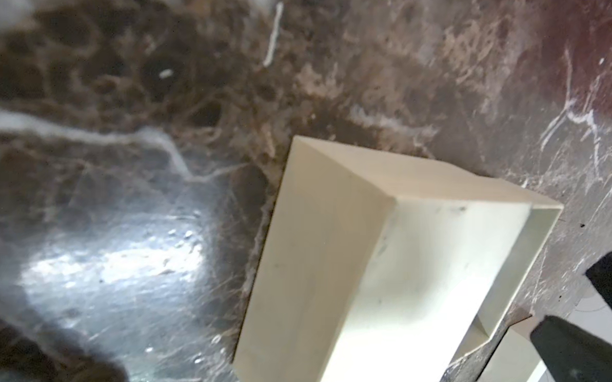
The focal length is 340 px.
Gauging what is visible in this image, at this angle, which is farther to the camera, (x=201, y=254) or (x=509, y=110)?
(x=509, y=110)

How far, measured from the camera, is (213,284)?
0.097m

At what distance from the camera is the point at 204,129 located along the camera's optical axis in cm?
7.8

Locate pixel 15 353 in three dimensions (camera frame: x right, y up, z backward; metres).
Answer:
(-0.063, -0.033, -0.072)

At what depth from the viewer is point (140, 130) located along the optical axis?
0.230 feet

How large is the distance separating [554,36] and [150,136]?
0.568 ft

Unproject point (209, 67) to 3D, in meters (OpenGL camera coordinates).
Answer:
(-0.020, 0.024, -0.074)

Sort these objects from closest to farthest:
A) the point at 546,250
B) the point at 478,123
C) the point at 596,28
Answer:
the point at 478,123 → the point at 596,28 → the point at 546,250

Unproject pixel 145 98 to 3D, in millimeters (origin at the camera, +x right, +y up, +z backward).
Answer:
(-32, 17, -68)

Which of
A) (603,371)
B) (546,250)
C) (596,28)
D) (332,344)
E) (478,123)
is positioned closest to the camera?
(332,344)

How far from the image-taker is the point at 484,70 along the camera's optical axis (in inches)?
5.32

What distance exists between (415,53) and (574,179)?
0.772 feet

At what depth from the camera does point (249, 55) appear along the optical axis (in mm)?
78

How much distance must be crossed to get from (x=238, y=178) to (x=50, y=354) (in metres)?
0.058

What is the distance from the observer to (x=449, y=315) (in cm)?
11.1

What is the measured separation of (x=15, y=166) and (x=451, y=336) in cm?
13.1

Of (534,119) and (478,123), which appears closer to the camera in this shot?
(478,123)

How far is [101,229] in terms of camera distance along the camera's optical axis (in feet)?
0.239

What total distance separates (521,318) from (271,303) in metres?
0.381

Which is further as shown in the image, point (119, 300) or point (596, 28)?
point (596, 28)

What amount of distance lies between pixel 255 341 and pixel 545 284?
38.7 centimetres

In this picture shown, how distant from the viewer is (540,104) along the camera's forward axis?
0.177 meters

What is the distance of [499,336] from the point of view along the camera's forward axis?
35.0 cm
